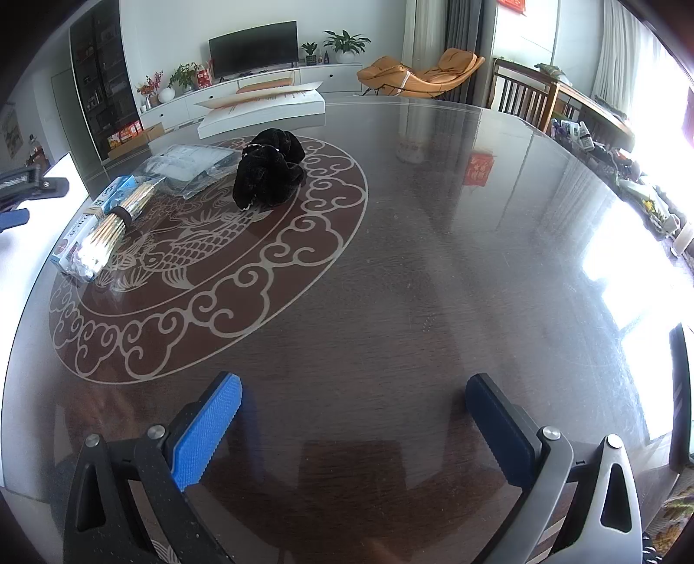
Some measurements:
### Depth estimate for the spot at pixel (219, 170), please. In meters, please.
0.225

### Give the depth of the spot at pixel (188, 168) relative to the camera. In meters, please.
0.228

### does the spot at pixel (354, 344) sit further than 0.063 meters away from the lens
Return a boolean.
true

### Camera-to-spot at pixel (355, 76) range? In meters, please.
2.006

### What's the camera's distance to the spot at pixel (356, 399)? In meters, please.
0.115

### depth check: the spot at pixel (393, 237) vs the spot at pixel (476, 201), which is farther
spot at pixel (476, 201)

